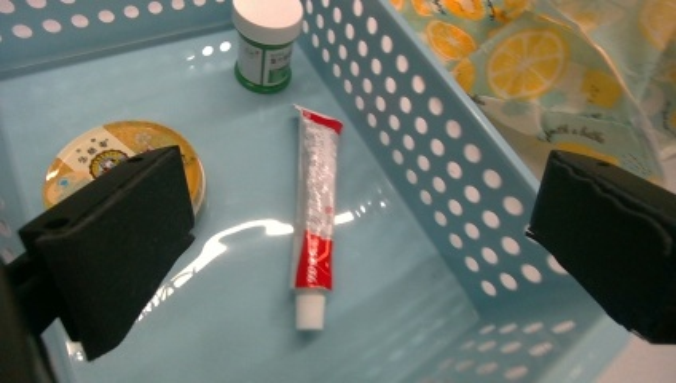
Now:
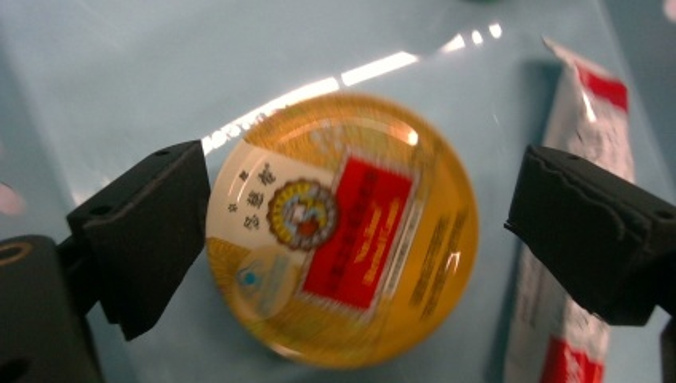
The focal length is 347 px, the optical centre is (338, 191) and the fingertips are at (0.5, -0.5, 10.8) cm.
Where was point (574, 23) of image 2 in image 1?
[319, 102]
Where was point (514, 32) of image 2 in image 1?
[286, 106]
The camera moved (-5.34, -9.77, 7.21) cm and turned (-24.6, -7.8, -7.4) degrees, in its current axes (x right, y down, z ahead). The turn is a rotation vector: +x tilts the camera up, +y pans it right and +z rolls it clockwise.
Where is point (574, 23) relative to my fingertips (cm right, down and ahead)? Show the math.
Same point in image 1: (319, 102)
Lens distortion: small
Without the rotation = (319, 102) rotated by (24.6, 7.8, 7.4) degrees = (394, -89)
Disparity in x = 394 - 574 = -180 px
Pixels from centre = 394 - 338 = 56 px
Depth = (focal length * move right - pixels from centre * move ahead) / disparity = (347 * (-5.34) - 56 * 7.21) / (-180) = (-1852.98 - 403.76) / (-180) = -2256.74 / (-180) = 12.5 cm
Right of the camera = (x - centre x) * depth / focal length = (574 - 338) * 12.5 / 347 = 8.5 cm
Down from the camera = (y - centre y) * depth / focal length = (23 - 191) * 12.5 / 347 = -6.1 cm
Offset = (right, down, depth) - fingertips = (8.5, -6.1, 12.5) - (0.5, -0.5, 10.8) = (8.0, -5.6, 1.7) cm
Between the fingers? no
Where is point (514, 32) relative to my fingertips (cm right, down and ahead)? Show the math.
Same point in image 1: (286, 106)
Lens distortion: small
Without the rotation = (286, 106) rotated by (24.6, 7.8, 7.4) degrees = (353, -86)
Disparity in x = 353 - 514 = -161 px
Pixels from centre = 353 - 338 = 15 px
Depth = (focal length * move right - pixels from centre * move ahead) / disparity = (347 * (-5.34) - 15 * 7.21) / (-161) = (-1852.98 - 108.15) / (-161) = -1961.13 / (-161) = 12.2 cm
Right of the camera = (x - centre x) * depth / focal length = (514 - 338) * 12.2 / 347 = 6.2 cm
Down from the camera = (y - centre y) * depth / focal length = (32 - 191) * 12.2 / 347 = -5.6 cm
Offset = (right, down, depth) - fingertips = (6.2, -5.6, 12.2) - (0.5, -0.5, 10.8) = (5.7, -5.1, 1.4) cm
Between the fingers? no
